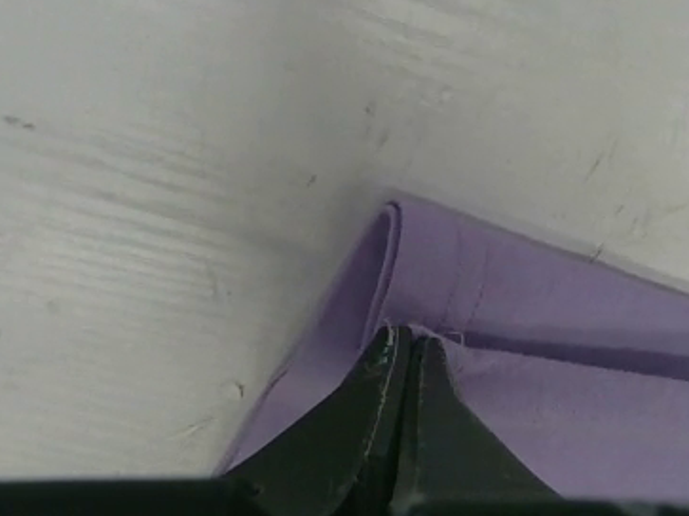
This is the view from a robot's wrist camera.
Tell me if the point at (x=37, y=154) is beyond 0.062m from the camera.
yes

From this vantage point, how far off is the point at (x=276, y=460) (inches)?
3.4in

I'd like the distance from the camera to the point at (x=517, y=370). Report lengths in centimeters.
18.2cm

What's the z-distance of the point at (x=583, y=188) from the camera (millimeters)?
164mm

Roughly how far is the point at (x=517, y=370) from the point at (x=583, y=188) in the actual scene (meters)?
0.049m

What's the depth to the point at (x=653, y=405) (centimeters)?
19.2cm

